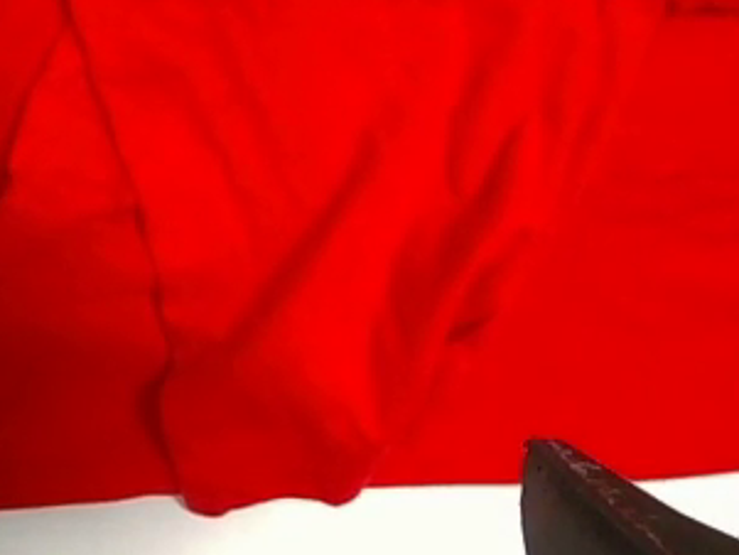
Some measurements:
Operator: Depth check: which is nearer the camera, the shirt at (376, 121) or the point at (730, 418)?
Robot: the shirt at (376, 121)
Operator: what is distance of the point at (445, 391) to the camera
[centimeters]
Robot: 32.8 cm
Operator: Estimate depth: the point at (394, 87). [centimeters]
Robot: 28.8 cm
